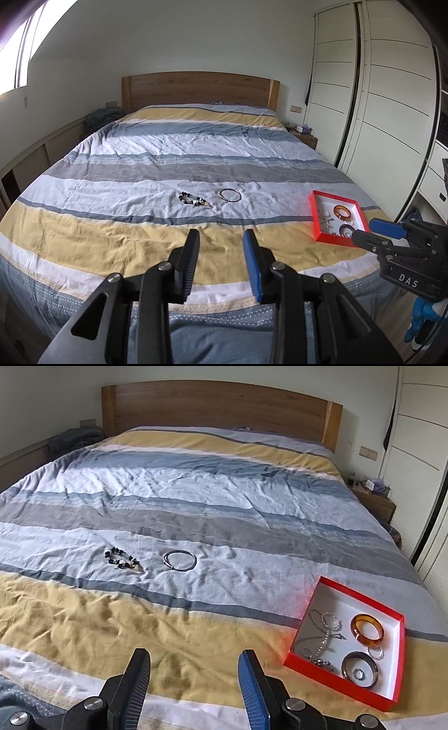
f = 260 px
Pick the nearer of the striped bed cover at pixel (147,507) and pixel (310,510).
I'd say the striped bed cover at pixel (147,507).

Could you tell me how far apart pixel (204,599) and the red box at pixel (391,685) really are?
~375 millimetres

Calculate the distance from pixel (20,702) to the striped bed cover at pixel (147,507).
Roughly 623 millimetres.

